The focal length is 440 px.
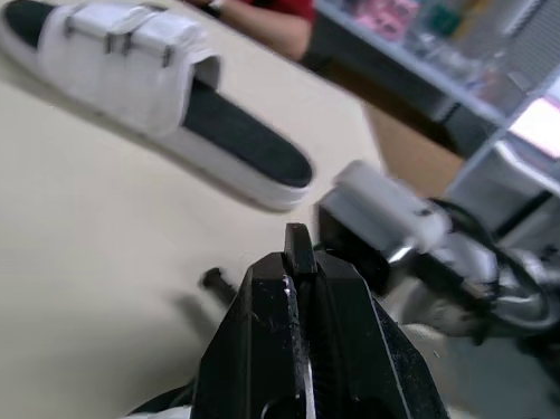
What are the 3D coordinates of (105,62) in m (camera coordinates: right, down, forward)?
(-0.122, -0.103, 0.305)

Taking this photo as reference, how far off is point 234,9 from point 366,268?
32.97 inches

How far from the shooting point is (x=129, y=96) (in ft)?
1.035

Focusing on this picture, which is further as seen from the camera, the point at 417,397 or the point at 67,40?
the point at 67,40

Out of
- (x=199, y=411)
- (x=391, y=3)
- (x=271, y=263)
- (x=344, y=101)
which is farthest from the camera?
(x=391, y=3)

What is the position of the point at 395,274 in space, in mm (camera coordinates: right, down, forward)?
(45, 26, 175)

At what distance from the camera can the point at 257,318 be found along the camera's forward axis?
0.069 m

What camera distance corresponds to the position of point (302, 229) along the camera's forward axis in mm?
103

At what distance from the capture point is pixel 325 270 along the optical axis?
0.084 m

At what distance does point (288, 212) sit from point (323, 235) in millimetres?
183

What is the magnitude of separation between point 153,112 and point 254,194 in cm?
9.9

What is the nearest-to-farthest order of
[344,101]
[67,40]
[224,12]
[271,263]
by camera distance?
[271,263] → [67,40] → [344,101] → [224,12]

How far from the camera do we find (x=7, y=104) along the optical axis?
28.6 cm

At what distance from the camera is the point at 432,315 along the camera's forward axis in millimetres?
262

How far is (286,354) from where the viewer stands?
0.063m

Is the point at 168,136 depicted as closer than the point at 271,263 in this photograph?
No

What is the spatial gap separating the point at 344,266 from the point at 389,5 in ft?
5.080

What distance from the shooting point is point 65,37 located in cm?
29.9

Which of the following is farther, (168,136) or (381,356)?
(168,136)

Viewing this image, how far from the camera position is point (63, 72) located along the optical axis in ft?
1.004

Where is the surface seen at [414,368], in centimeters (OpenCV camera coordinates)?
(2.0, 2.4, 6.7)

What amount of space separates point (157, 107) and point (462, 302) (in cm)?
24.4
